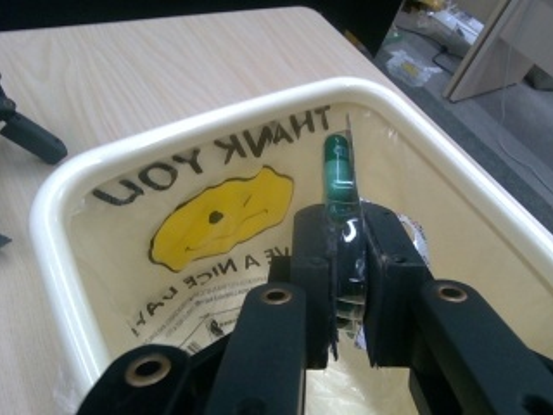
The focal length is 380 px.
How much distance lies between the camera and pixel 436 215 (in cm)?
17.6

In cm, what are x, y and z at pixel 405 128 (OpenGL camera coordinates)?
(6.1, 3.7, -17.2)

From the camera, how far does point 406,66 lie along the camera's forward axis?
170.6 centimetres

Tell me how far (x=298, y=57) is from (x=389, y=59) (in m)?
1.442

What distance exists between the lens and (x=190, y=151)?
15.6cm

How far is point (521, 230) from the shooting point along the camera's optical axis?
0.142 m

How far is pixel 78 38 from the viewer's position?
40.5 centimetres

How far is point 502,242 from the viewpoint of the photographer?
151 millimetres

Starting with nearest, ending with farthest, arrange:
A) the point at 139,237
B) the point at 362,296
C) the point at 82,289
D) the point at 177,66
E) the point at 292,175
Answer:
the point at 362,296, the point at 82,289, the point at 139,237, the point at 292,175, the point at 177,66

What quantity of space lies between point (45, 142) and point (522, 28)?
1.575m

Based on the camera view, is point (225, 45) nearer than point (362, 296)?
No

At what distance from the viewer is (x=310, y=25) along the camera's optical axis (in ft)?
1.672

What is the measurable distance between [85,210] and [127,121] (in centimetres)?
23.2

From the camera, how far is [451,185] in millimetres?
162

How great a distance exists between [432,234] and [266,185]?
0.090 meters

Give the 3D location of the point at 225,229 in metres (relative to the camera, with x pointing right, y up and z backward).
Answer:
(-0.028, -0.012, -0.211)

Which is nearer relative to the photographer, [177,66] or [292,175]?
[292,175]
